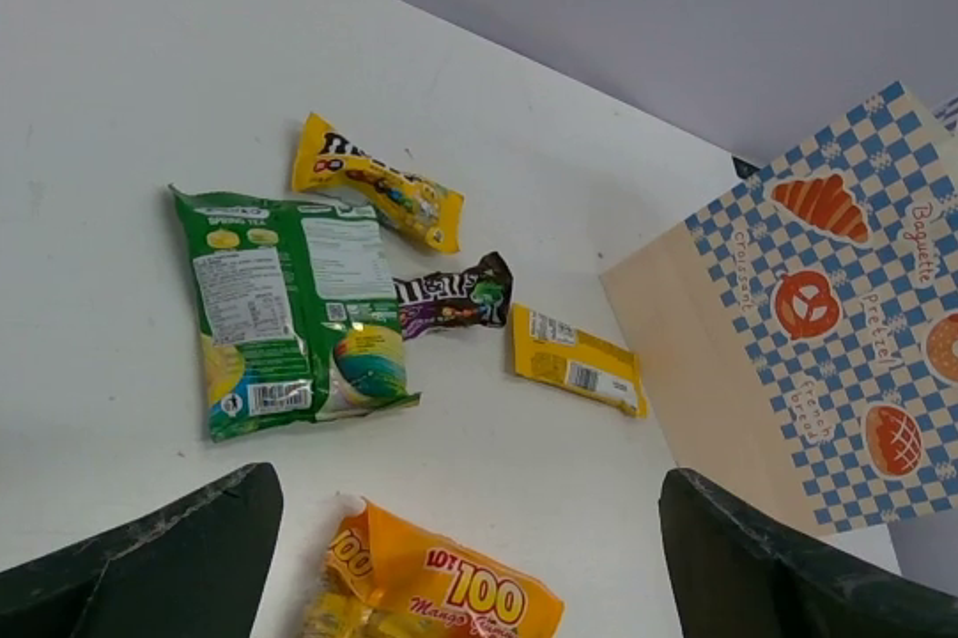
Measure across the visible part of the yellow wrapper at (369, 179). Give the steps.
True size ≈ 12.9 cm
Edge pixels: (298, 149), (459, 218)
Size in pixels = √((459 − 298)² + (218 − 149)²) = 175 px
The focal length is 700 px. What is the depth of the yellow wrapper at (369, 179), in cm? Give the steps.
Depth = focal length × true size / size in pixels = 700 × 12.9 / 175 = 51.6 cm
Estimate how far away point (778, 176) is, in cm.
52.0
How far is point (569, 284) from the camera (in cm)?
62.4
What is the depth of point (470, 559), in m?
0.398
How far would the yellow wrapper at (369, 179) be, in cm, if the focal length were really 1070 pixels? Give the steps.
Depth = focal length × true size / size in pixels = 1070 × 12.9 / 175 = 78.9 cm
